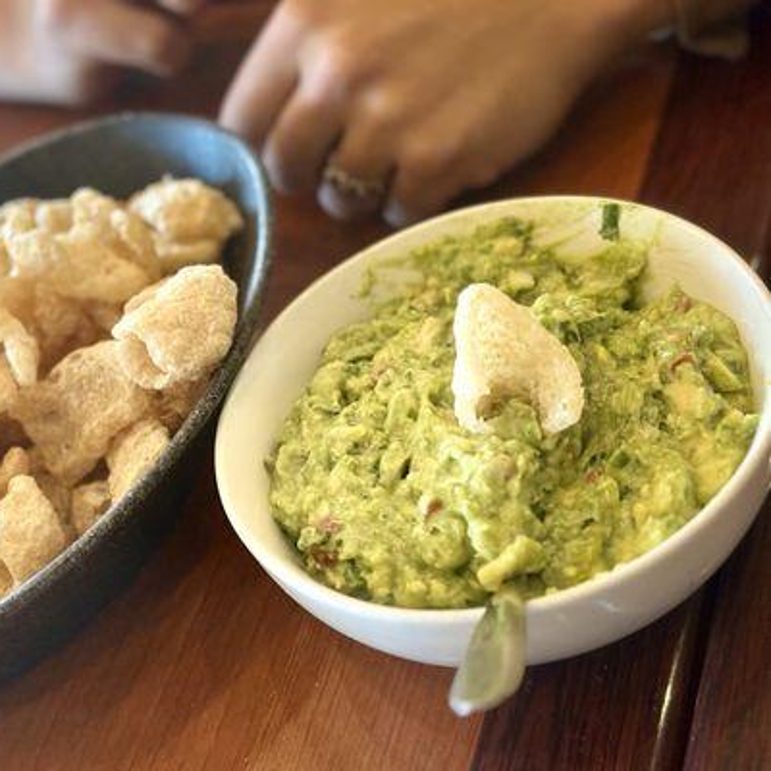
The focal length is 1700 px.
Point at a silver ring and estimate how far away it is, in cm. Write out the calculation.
Location: (353, 184)
Opposite edges: (322, 172), (384, 193)
Apparent span = sqrt((384 - 322)^2 + (193 - 172)^2) = 65 px
Real span ≈ 2.0 cm
Depth = focal length * real span / apparent span = 1700 * 2.0 / 65 = 52.3 cm
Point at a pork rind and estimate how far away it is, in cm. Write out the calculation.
Location: (509, 363)
Opposite edges: (457, 297), (571, 425)
Apparent span = sqrt((571 - 457)^2 + (425 - 297)^2) = 171 px
Real span ≈ 3.9 cm
Depth = focal length * real span / apparent span = 1700 * 3.9 / 171 = 38.8 cm
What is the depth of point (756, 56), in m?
0.525
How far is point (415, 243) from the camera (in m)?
0.452
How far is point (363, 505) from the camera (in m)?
0.394
